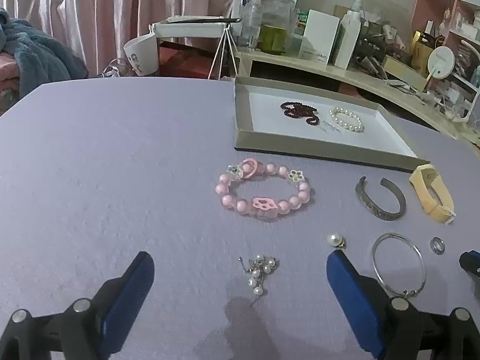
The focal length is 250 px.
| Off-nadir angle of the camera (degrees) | 49 |
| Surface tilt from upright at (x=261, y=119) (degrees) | 89 |
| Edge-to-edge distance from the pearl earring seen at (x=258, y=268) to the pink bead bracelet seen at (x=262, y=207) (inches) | 1.5 |
